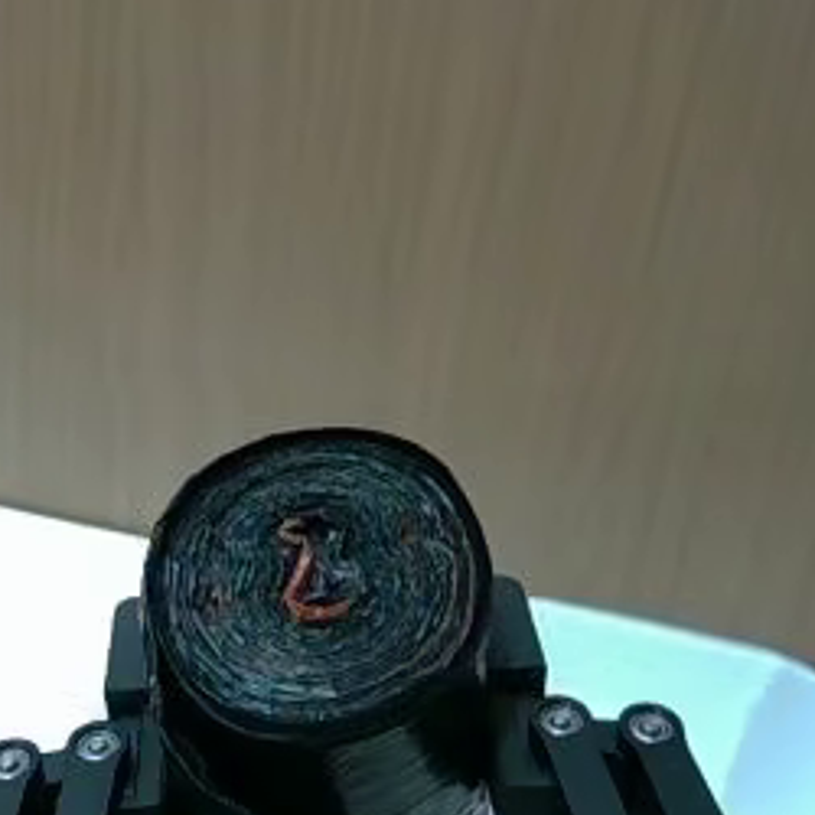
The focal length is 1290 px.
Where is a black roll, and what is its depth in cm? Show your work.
Position in the image: (314, 572)
Endpoints: (156, 680), (481, 657)
Size in the image = sqrt((481 - 156)^2 + (680 - 657)^2) = 326 px
Actual size: about 3.3 cm
Distance = focal length * actual size / size in the image = 1290 * 3.3 / 326 = 13.1 cm
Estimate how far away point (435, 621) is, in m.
0.135
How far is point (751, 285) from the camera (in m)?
0.446
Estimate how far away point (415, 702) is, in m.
0.126
